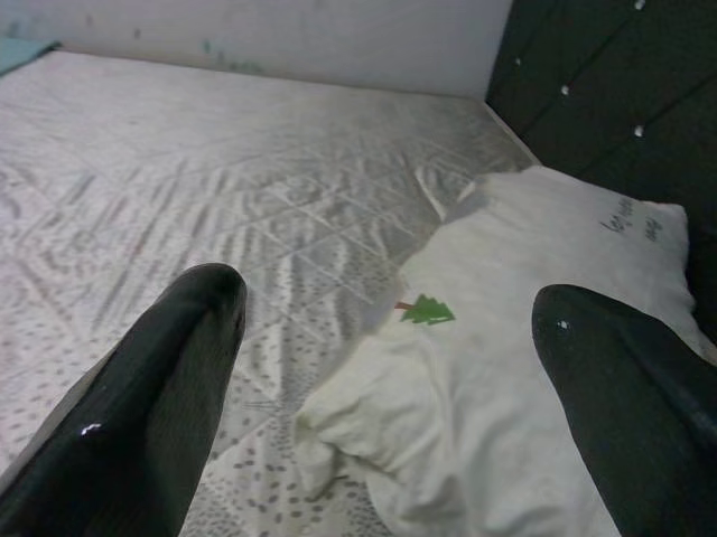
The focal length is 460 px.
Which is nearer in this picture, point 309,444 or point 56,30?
point 309,444

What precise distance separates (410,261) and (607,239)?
0.210 meters

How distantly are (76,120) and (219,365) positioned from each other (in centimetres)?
100.6

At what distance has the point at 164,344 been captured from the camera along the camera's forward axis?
0.068m

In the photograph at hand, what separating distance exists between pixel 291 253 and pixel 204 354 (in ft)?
1.897

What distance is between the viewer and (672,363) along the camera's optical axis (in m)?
0.066

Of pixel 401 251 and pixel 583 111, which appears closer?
pixel 401 251

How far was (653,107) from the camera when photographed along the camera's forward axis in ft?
2.372

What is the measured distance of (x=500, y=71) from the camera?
4.080 feet

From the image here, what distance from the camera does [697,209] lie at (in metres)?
0.642

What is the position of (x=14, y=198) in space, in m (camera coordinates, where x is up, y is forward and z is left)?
(0.102, 0.661, 0.508)

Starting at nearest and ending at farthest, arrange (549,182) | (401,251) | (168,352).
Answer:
(168,352) < (549,182) < (401,251)

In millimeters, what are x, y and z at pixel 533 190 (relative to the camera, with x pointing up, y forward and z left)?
(98, 572, -216)

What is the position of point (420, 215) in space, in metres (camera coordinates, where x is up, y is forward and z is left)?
(0.092, 0.792, -0.102)

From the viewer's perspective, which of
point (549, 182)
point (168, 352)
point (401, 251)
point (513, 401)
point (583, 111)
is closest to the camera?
point (168, 352)

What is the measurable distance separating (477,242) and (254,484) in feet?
1.017

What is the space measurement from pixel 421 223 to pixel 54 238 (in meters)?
0.539

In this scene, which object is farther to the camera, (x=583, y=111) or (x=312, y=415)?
(x=583, y=111)

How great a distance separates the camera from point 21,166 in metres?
0.732

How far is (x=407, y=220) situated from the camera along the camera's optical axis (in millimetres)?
771

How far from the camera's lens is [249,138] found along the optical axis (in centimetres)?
92.5

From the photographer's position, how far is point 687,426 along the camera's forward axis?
0.059 meters

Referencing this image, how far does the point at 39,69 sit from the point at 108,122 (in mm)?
350
